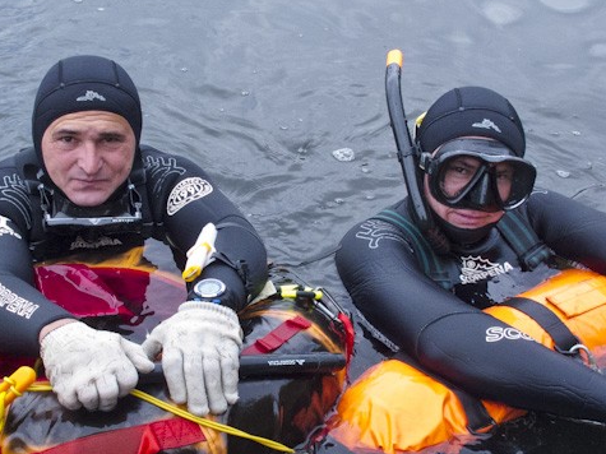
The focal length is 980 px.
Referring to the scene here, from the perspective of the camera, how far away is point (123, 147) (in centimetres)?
399

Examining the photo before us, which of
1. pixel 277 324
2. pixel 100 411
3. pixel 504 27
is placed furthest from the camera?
pixel 504 27

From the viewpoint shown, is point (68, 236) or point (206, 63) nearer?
point (68, 236)

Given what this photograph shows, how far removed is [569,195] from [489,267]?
165cm

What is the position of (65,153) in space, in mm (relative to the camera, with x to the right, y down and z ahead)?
(-934, -287, 3889)

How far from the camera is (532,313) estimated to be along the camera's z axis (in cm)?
400

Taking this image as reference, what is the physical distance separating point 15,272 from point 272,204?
7.51ft

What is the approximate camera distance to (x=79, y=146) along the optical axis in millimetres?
3903

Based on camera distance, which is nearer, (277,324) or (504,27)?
(277,324)

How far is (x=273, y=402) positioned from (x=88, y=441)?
2.15 feet

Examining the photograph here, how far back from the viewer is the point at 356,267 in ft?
13.6

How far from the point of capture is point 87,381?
297cm

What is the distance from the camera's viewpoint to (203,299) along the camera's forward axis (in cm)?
343

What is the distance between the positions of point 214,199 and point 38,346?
1120 mm

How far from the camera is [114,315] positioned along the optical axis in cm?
365

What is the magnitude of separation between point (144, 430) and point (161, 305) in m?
0.83

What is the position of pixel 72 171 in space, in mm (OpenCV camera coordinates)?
(-909, -217, 3887)

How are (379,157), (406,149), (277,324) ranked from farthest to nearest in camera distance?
(379,157) > (406,149) > (277,324)

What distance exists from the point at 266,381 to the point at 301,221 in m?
2.23

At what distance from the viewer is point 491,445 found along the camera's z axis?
3666mm

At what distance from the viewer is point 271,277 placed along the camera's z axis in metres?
4.30

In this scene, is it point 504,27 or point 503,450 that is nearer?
point 503,450

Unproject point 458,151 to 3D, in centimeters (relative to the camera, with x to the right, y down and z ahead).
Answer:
(64, -31, 403)
